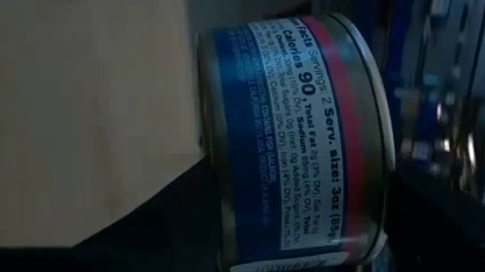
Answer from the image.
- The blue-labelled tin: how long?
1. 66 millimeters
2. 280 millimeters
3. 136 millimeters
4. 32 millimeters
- 1.
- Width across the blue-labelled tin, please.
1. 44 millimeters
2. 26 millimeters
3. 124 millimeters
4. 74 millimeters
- 1.
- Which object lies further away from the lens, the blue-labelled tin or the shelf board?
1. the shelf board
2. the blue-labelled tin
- 1.
